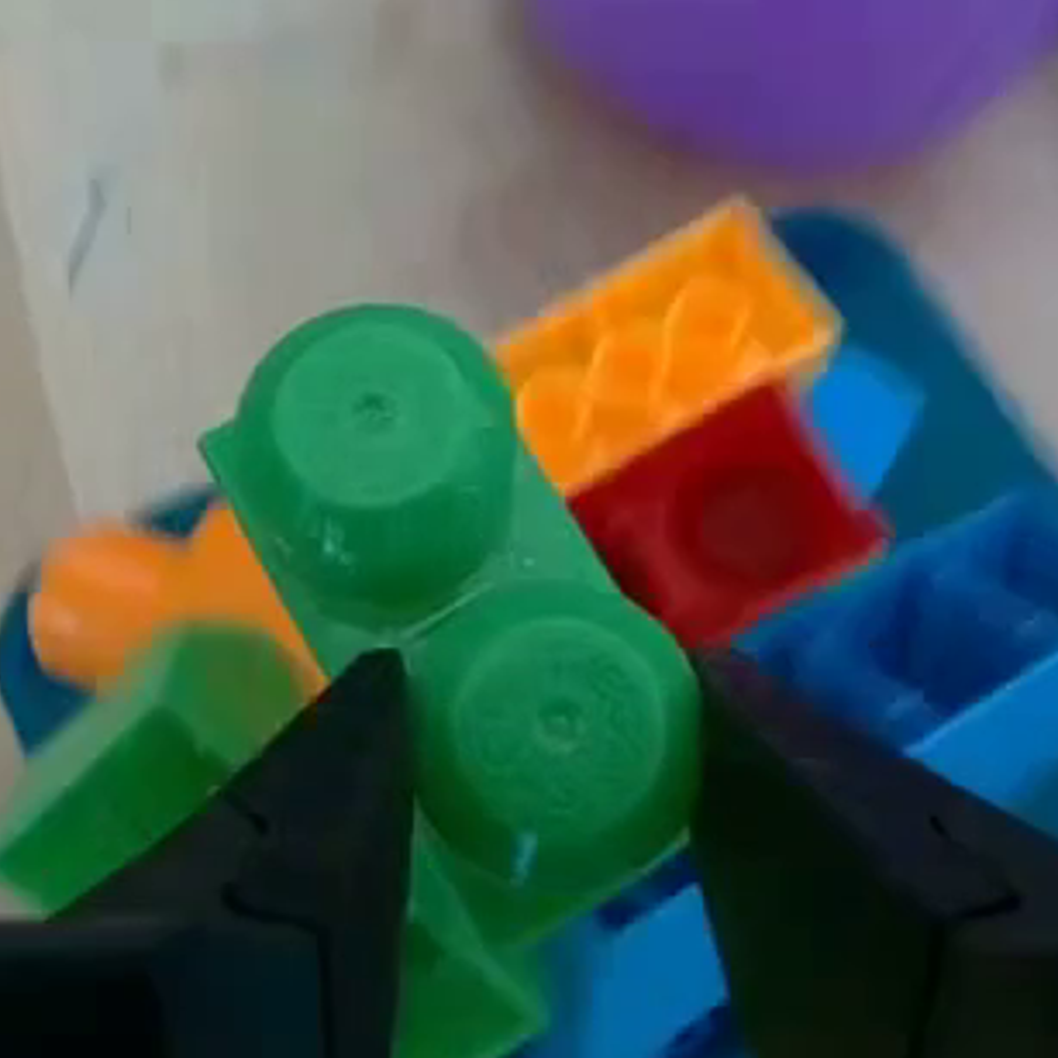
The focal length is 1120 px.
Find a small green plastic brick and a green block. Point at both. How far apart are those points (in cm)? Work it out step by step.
Small green plastic brick: pixel (125, 773), depth ~ 13.2 cm
Green block: pixel (401, 508), depth ~ 10.1 cm
Offset across the image ~ 4.6 cm
Depth offset = 13.2 - 10.1 = 3.1 cm
Total distance = sqrt(offset across the image**2 + depth offset**2) = sqrt(4.6**2 + 3.1**2) = 5.5 cm
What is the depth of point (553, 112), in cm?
30.8
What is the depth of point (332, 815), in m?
0.070
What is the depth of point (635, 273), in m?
0.202
